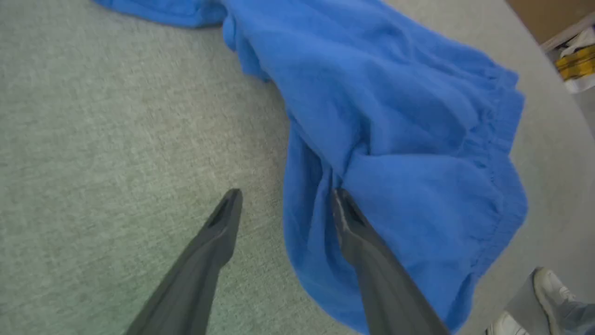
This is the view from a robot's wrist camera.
Query: The point at x=60, y=143 is how far from the camera?
A. 10.4 centimeters B. 5.6 centimeters C. 3.0 centimeters D. 1.6 centimeters
Result: A
Query: Tell me: the point at x=243, y=111 or the point at x=74, y=252, which is nearer the camera?
A. the point at x=74, y=252 B. the point at x=243, y=111
Result: A
Query: need distance the point at x=243, y=111 to the point at x=149, y=247
A. 2.9 centimeters B. 14.5 centimeters C. 8.5 centimeters D. 5.0 centimeters
Result: C
Query: What's the camera depth reading for the point at x=273, y=152?
A. 42.4 centimeters B. 13.6 centimeters C. 24.0 centimeters D. 74.9 centimeters
Result: B
Query: Camera distance of the point at x=63, y=92?
A. 11.2 centimeters B. 40.6 centimeters C. 21.3 centimeters
Result: A
Query: Could you estimate how far the point at x=149, y=247 is from the camera?
A. 40.1 centimeters B. 79.1 centimeters C. 10.3 centimeters D. 20.4 centimeters
Result: C
Query: Determine whether the point at x=229, y=272 is located at a distance greater than 16 centimeters from the camera.
A. No B. Yes
Result: A
